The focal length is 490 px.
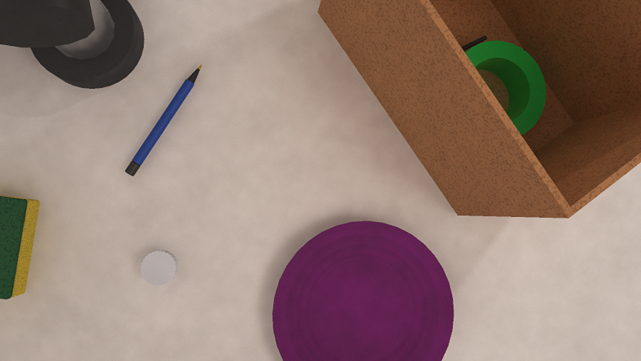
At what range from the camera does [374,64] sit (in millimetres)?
542

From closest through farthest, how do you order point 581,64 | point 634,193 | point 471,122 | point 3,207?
point 471,122 < point 3,207 < point 581,64 < point 634,193

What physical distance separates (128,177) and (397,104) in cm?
31.5

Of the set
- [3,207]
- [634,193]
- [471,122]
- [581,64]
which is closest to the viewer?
[471,122]

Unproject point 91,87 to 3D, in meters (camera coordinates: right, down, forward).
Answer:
(-0.256, -0.104, 0.553)

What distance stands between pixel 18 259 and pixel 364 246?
372 millimetres

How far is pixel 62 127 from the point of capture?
21.86 inches

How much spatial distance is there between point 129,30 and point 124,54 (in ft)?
0.088

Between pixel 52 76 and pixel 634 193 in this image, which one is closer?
pixel 52 76

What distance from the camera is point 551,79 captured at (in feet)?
2.016

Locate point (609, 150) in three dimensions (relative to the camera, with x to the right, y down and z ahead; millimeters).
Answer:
(262, -27, 449)

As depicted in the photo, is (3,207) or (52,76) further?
(52,76)

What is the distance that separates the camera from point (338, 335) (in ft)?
1.885

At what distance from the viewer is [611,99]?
0.548m

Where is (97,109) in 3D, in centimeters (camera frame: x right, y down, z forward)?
(-25.3, -8.0, 56.1)

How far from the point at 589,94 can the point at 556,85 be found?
0.153 ft

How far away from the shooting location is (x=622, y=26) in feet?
1.573

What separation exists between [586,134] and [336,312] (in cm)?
34.4

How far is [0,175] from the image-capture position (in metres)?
0.544

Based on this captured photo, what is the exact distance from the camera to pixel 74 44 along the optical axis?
0.486 meters

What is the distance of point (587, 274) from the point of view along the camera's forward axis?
0.621m

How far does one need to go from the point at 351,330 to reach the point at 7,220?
0.388 m
